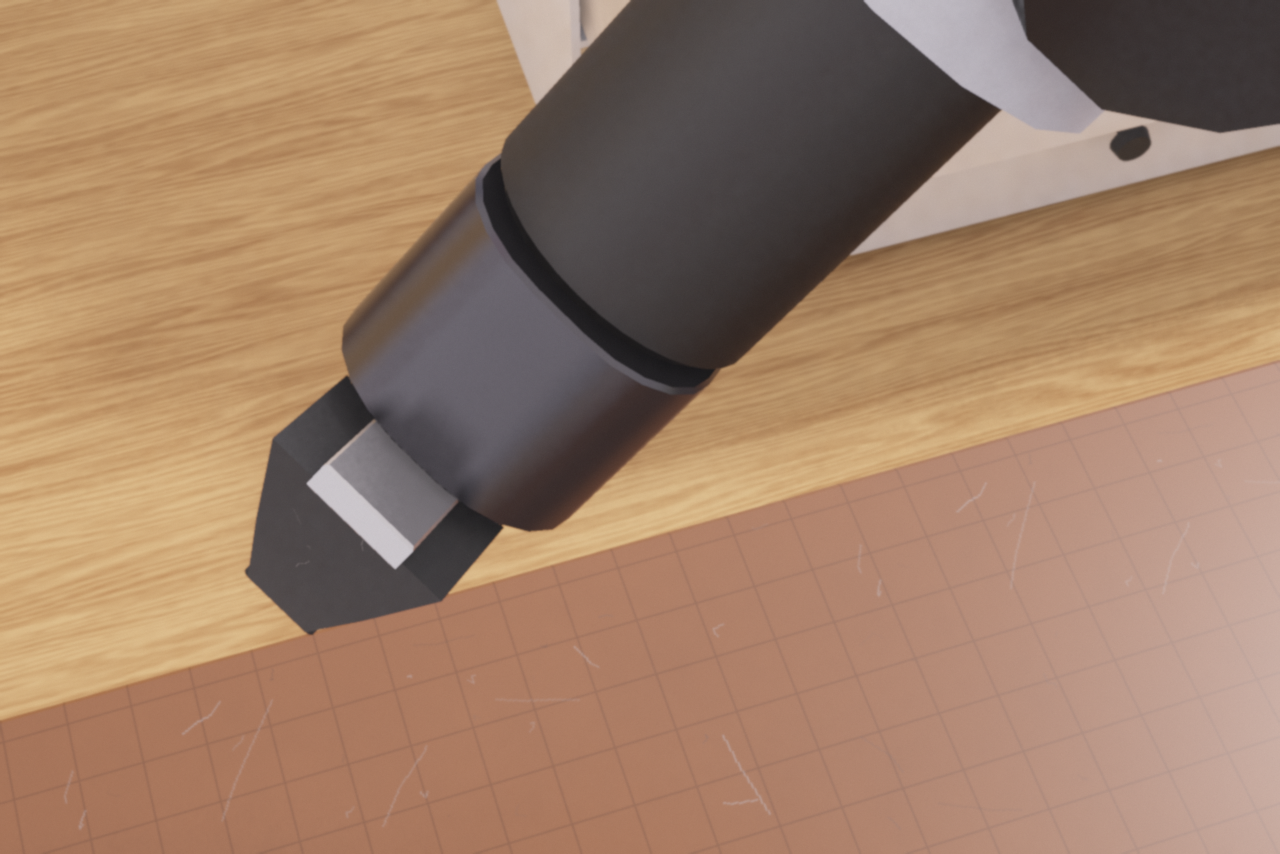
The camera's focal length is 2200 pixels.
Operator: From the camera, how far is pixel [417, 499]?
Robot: About 0.373 metres
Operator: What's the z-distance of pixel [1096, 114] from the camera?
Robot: About 0.345 metres
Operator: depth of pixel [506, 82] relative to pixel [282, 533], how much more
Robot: About 1.213 metres
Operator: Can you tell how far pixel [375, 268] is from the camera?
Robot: About 1.510 metres
